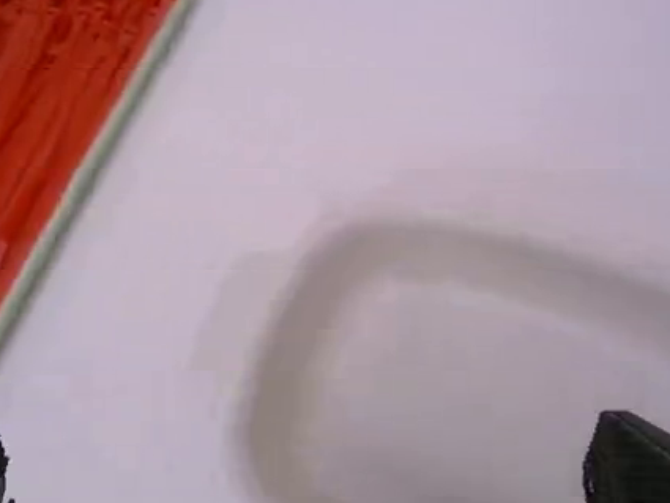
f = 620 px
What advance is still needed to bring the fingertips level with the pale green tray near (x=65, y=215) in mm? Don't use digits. Two hundred thirty-five millimetres
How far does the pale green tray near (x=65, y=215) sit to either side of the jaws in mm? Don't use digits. One hundred twenty-seven millimetres left
